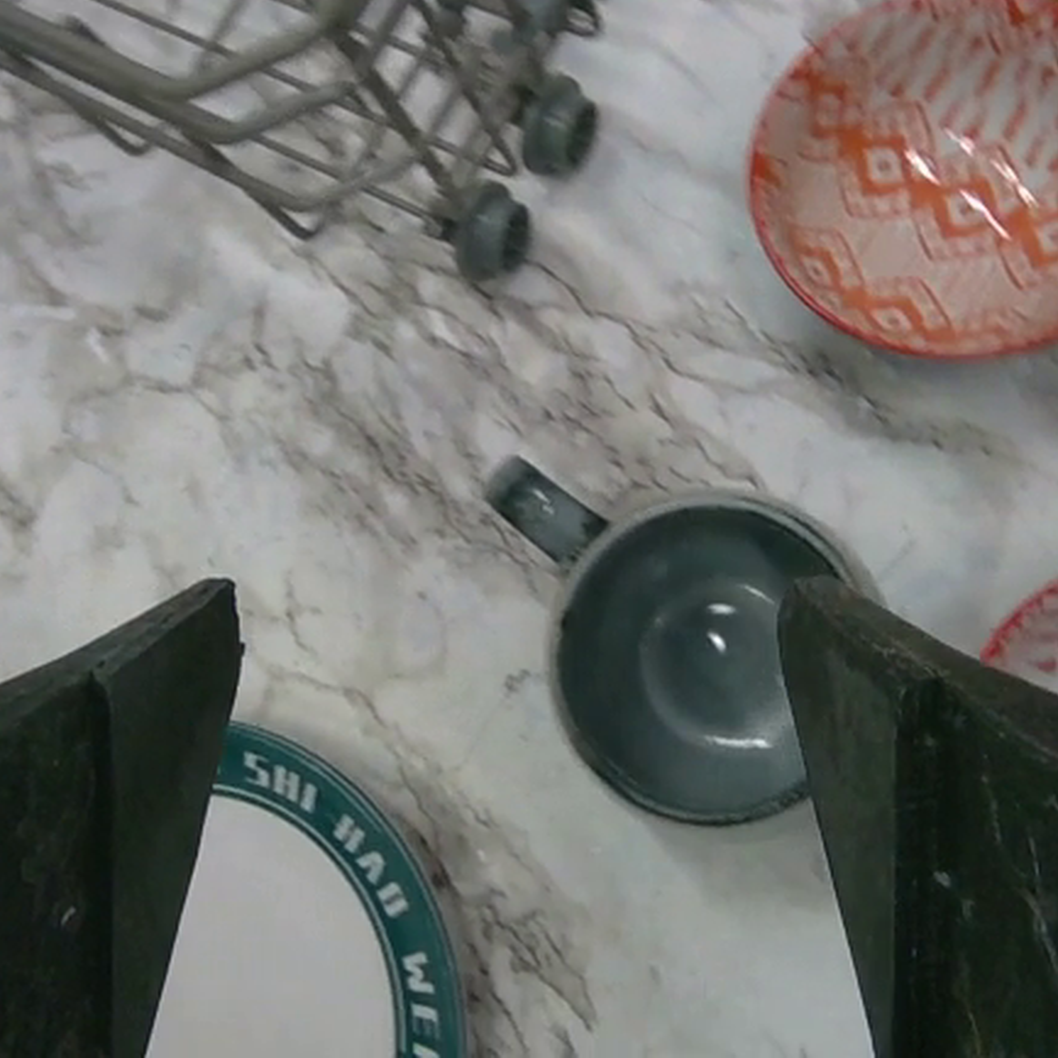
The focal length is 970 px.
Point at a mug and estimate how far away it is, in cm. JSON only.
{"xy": [673, 702], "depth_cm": 31.2}
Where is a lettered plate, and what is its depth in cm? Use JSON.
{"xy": [313, 949], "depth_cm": 31.4}
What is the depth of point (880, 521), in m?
0.315
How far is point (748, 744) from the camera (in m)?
0.306
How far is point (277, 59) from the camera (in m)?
0.215
